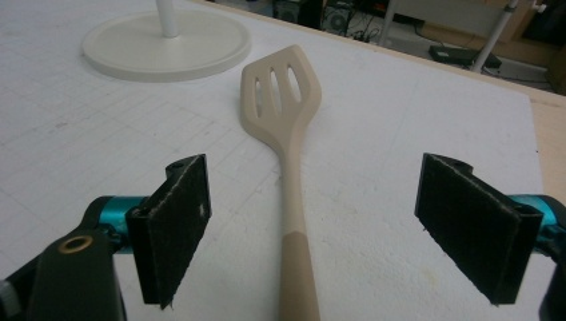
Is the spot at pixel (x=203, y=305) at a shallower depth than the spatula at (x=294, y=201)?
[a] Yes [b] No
a
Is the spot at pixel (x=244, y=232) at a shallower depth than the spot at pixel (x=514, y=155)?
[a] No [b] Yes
b
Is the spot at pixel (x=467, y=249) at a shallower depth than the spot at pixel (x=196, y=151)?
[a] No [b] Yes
b
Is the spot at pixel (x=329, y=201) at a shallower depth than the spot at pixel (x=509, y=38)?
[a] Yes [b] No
a
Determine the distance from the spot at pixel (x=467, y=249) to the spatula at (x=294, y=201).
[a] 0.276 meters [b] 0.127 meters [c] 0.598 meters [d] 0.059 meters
b
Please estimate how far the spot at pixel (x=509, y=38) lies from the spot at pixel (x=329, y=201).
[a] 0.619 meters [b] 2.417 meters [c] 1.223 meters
b
